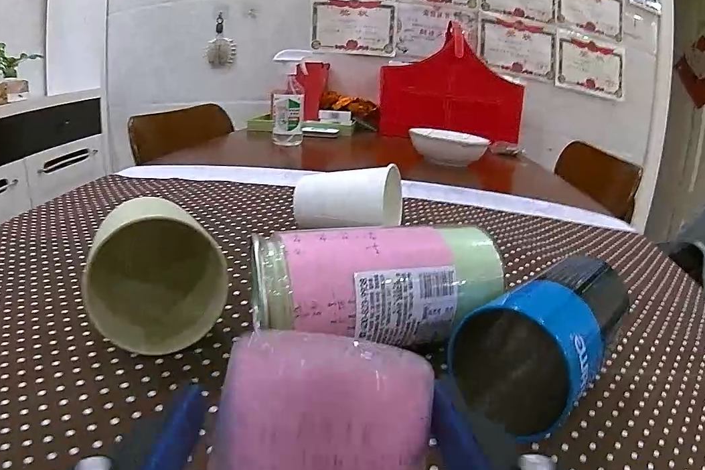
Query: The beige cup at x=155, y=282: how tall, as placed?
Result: 77 mm
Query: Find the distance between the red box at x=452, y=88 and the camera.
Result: 1016 mm
